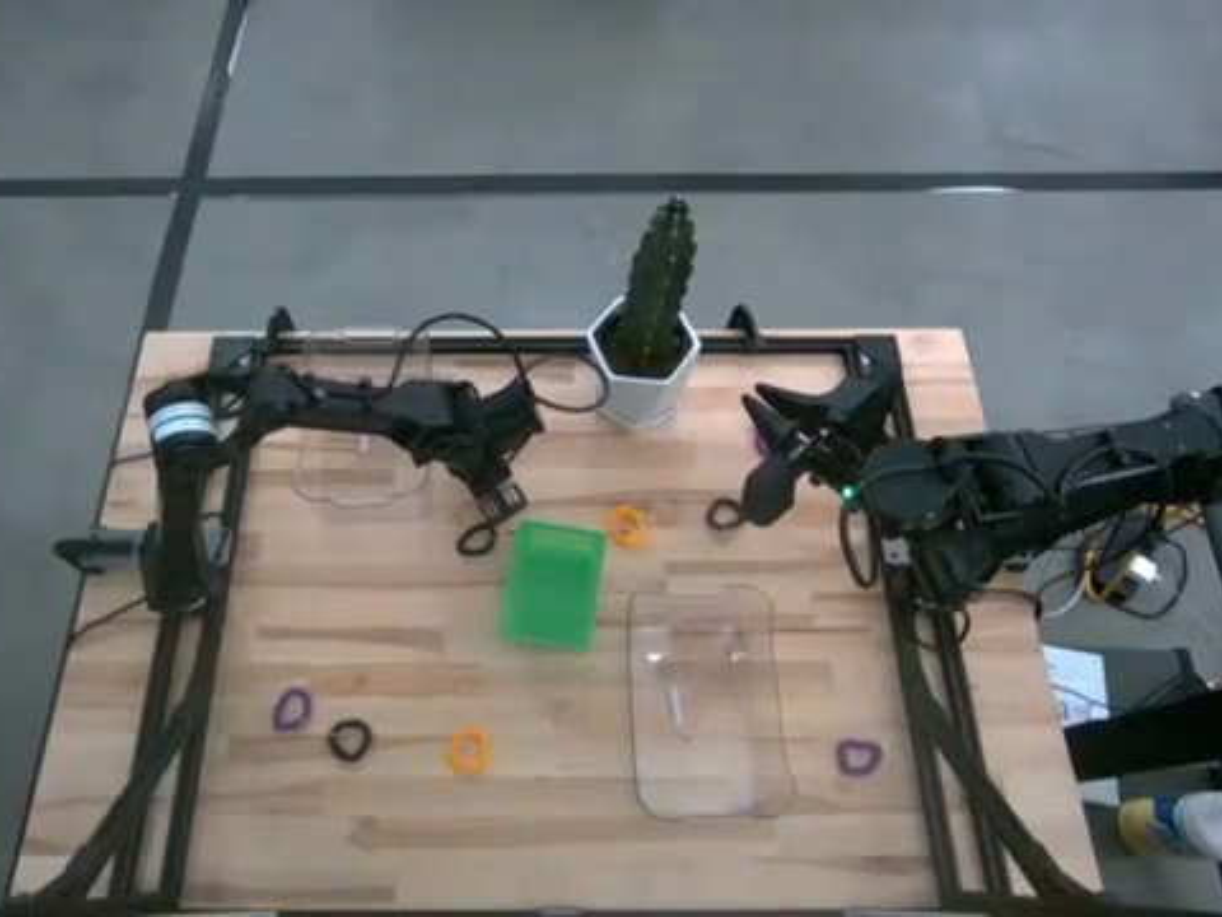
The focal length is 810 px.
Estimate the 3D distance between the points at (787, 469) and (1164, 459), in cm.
30.2
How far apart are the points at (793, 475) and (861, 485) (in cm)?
5.7
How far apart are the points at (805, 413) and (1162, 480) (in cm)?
34.0
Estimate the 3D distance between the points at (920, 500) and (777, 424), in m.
0.169
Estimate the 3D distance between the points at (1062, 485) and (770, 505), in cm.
22.4
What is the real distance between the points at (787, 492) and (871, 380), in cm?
13.3
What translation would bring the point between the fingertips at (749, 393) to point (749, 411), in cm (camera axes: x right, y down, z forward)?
-0.3, 1.8, -1.3
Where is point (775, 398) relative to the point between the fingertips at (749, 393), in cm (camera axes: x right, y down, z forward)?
2.1, 0.6, -1.1
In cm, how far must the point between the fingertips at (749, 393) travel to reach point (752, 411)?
2.6
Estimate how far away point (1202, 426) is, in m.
0.674
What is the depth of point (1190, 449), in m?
0.666
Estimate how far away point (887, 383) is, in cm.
73.0
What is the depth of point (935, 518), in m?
0.606
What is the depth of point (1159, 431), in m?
0.672
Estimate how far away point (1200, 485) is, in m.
0.706
